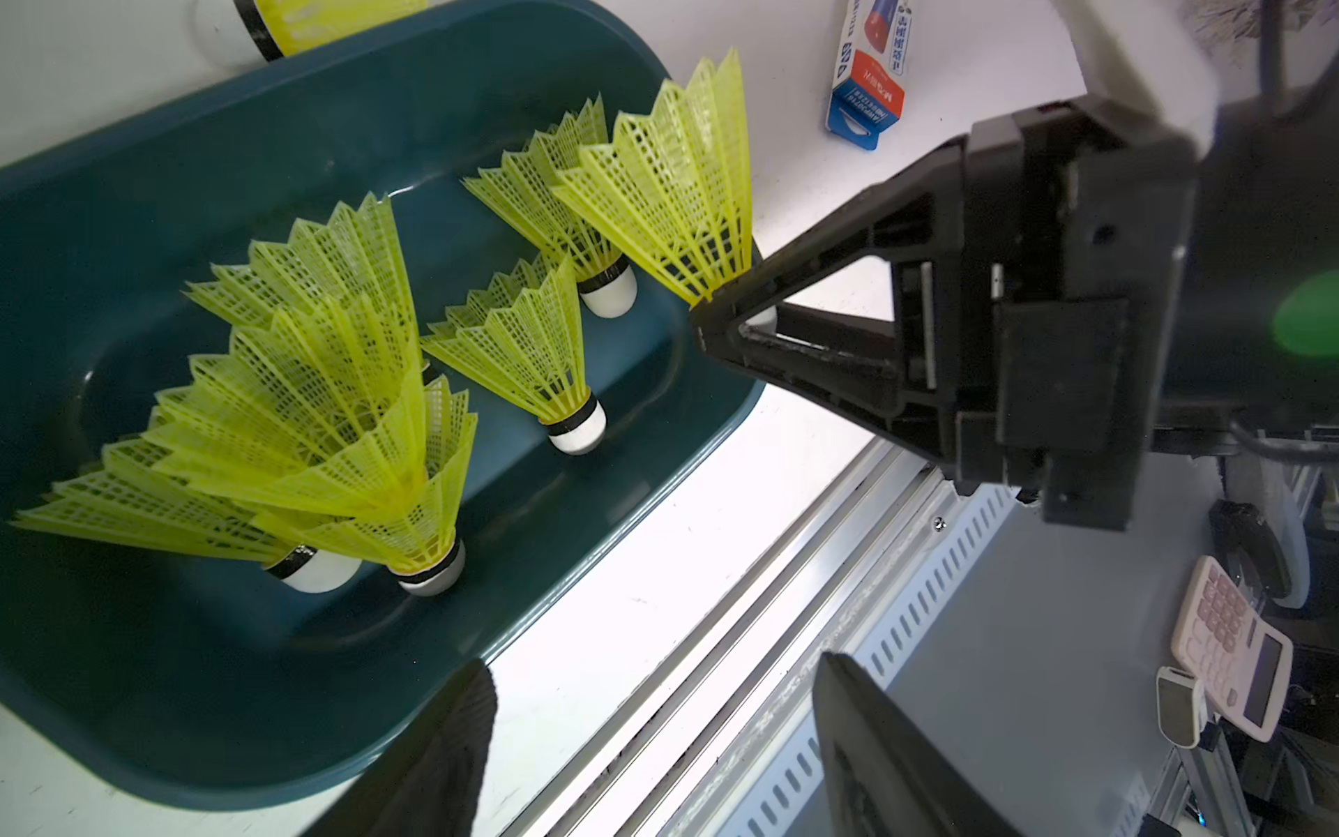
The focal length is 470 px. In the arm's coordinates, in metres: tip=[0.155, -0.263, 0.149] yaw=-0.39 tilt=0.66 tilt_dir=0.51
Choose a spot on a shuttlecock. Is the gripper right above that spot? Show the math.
Shuttlecock: pixel (513, 187)
Spot straight below the gripper: (571, 578)
Error right in the picture ≈ -0.016 m
Error up in the picture ≈ 0.136 m
Picture right, in the arm's axes = (cos(yaw), sin(yaw)) = (cos(-0.39), sin(-0.39)) = (0.925, -0.380)
Picture up, in the arm's axes = (-sin(yaw), cos(yaw)) = (0.380, 0.925)
Move = error right × picture right + error up × picture up = -0.016 × (0.925, -0.380) + 0.136 × (0.380, 0.925) = (0.037, 0.132) m
Goal = tip + move = (0.155, -0.263) + (0.037, 0.132) = (0.192, -0.131) m
Distance to move = √(0.037² + 0.132²) = 0.137 m
Lined up (within 0.02 m)? 0.137 ≥ 0.02, so no
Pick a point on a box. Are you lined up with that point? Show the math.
Box: pixel (862, 109)
Spot straight below the gripper: (571, 578)
Error right in the picture ≈ 0.199 m
Error up in the picture ≈ 0.237 m
Picture right, in the arm's axes = (cos(yaw), sin(yaw)) = (cos(-0.39), sin(-0.39)) = (0.925, -0.380)
Picture up, in the arm's axes = (-sin(yaw), cos(yaw)) = (0.380, 0.925)
Move = error right × picture right + error up × picture up = 0.199 × (0.925, -0.380) + 0.237 × (0.380, 0.925) = (0.274, 0.144) m
Goal = tip + move = (0.155, -0.263) + (0.274, 0.144) = (0.429, -0.119) m
Distance to move = √(0.274² + 0.144²) = 0.310 m
Lined up (within 0.02 m)? 0.310 ≥ 0.02, so no
